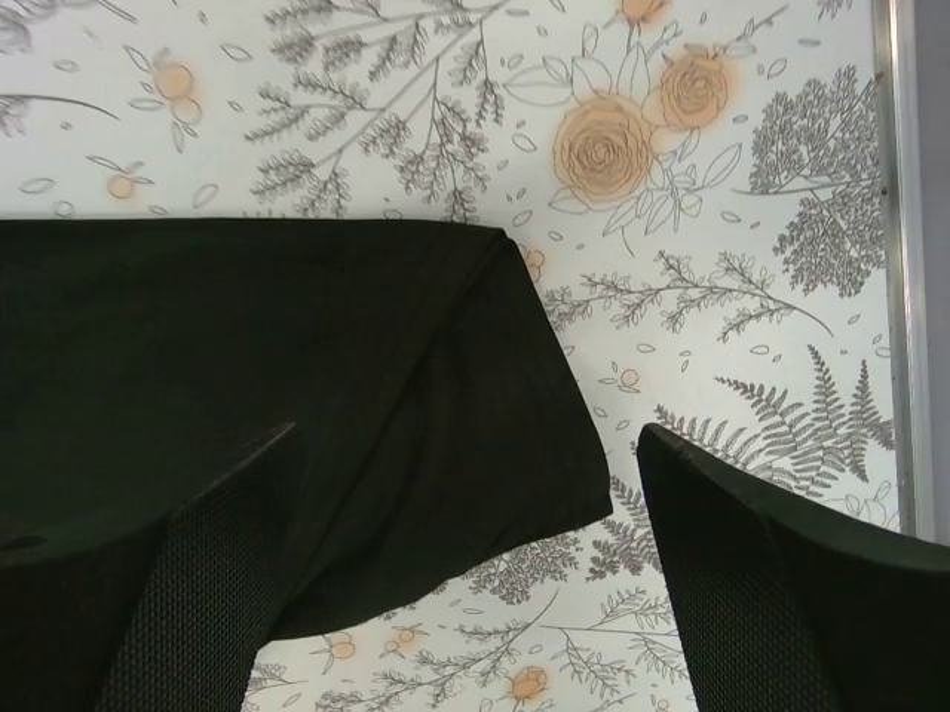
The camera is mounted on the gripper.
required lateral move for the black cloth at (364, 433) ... Left
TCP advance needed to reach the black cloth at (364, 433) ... 50 millimeters
